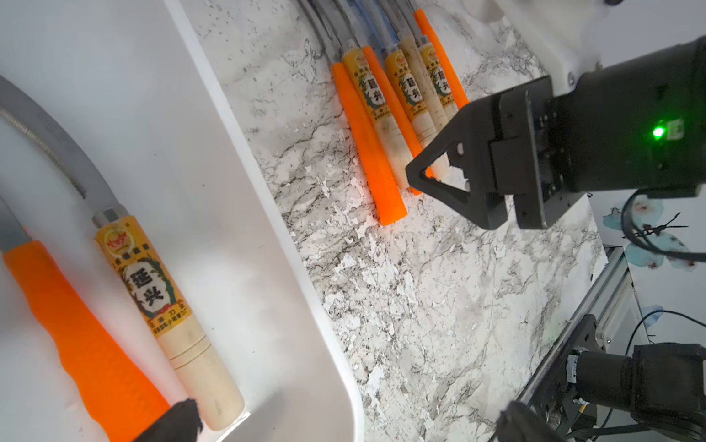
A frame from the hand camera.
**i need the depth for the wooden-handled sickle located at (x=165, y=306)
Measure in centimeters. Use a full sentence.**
The depth of the wooden-handled sickle located at (x=165, y=306) is 16.8 cm.

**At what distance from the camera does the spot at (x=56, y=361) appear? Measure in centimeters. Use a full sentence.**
The spot at (x=56, y=361) has a depth from the camera of 15.5 cm.

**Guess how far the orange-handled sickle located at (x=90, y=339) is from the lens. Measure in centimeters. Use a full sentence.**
The image puts the orange-handled sickle located at (x=90, y=339) at a depth of 15.3 cm.

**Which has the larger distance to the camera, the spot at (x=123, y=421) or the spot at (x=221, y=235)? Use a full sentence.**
From the camera's viewpoint, the farther of the spot at (x=123, y=421) and the spot at (x=221, y=235) is the spot at (x=221, y=235).

